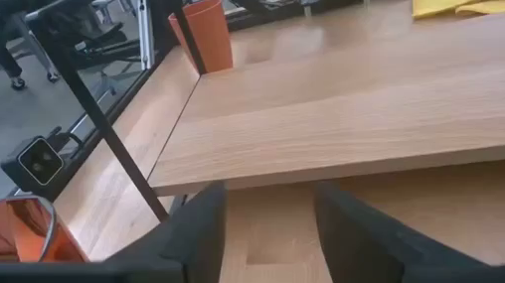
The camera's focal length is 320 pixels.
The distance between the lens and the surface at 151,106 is 0.474 meters.
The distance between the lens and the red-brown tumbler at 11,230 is 0.156 meters.
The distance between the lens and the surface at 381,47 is 0.332 meters.
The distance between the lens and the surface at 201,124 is 0.298 meters.
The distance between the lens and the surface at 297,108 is 0.278 meters.
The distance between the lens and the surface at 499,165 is 0.230 meters.
